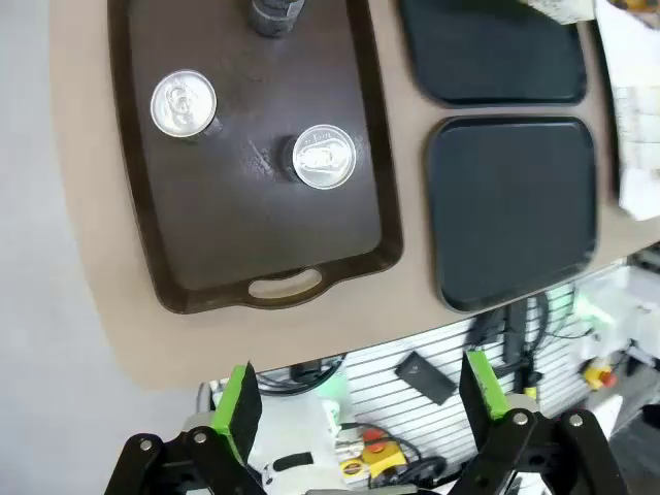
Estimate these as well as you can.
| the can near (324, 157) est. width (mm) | 52 |
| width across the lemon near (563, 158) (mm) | lemon not found |
